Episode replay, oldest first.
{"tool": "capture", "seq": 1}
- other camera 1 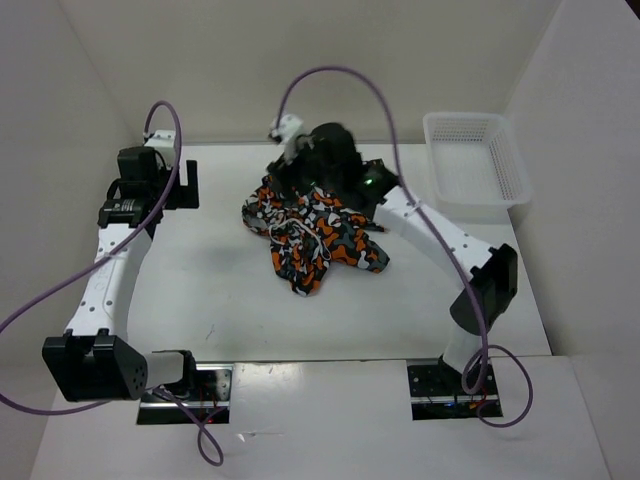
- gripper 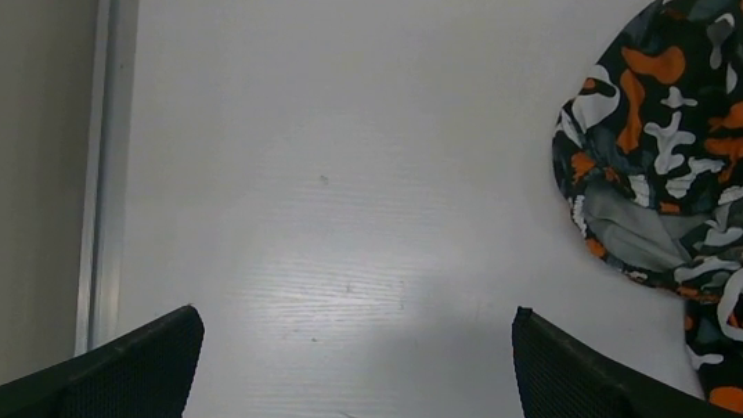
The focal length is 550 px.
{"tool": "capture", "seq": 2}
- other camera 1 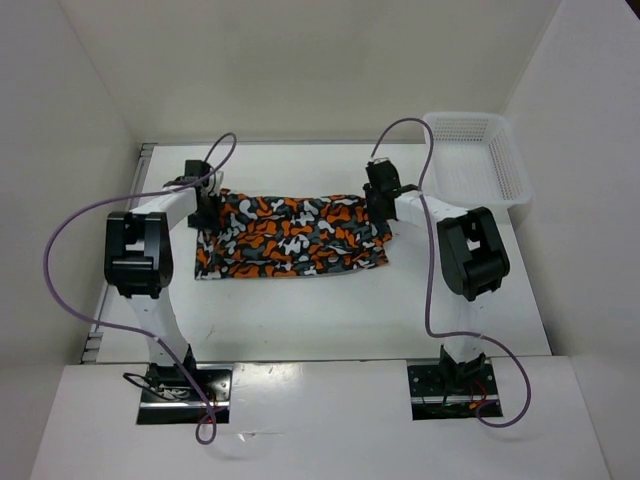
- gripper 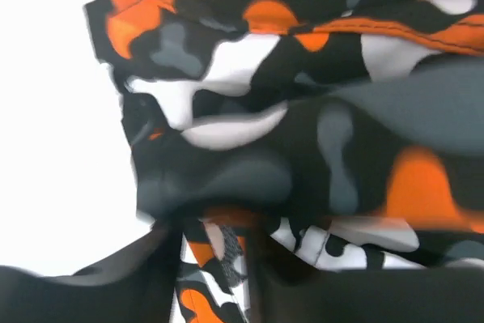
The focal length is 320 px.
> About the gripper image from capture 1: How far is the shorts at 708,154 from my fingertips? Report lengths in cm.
31.2 cm
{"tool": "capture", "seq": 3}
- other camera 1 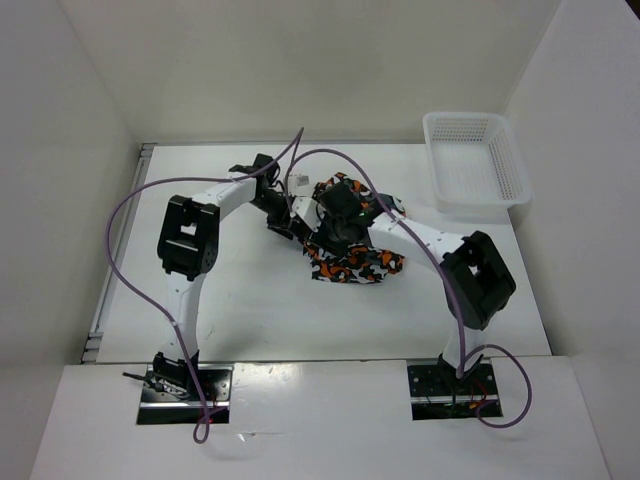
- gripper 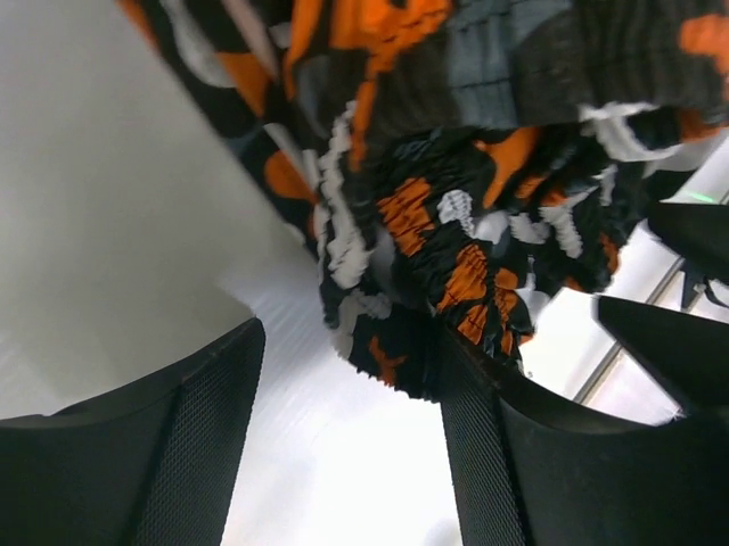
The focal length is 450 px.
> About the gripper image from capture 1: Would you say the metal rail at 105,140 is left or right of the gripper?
left
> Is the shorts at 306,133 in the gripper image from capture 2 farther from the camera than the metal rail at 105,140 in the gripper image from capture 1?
no
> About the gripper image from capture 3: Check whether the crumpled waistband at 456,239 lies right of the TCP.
yes
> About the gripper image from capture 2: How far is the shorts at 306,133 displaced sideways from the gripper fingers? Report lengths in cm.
3.6 cm right
